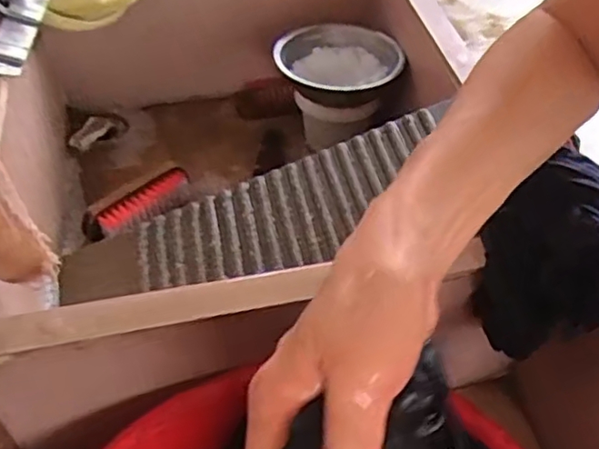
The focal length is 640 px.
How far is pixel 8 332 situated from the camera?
46.2 cm

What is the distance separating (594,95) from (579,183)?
0.113m

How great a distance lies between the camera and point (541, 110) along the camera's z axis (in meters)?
0.330

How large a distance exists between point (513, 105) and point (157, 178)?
21.61 inches

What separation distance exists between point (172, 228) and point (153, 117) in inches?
12.97

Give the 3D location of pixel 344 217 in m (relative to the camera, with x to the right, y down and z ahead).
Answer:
(0.045, -0.007, 0.616)

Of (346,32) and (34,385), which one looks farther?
(346,32)

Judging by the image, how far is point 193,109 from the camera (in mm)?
990

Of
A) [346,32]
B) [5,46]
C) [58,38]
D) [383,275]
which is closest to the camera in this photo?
[383,275]

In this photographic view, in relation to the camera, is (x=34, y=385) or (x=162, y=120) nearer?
(x=34, y=385)

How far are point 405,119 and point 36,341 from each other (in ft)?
1.329

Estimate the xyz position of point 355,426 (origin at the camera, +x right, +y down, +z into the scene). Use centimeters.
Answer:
(2.0, 6.9, 21.7)

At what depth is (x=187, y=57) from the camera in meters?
0.936

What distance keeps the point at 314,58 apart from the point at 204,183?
0.226 meters

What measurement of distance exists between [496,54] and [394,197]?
141 mm

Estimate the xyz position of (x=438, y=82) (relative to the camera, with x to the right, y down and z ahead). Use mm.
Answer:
(229, -233, 1022)

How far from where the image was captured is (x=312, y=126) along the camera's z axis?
3.012 feet

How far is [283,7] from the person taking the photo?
92.8 cm

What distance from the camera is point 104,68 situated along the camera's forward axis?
0.890 m

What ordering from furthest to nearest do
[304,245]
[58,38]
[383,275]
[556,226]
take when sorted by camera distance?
[58,38]
[304,245]
[556,226]
[383,275]

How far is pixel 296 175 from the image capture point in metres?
0.668

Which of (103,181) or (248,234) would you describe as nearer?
(248,234)

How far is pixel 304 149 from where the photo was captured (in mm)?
914
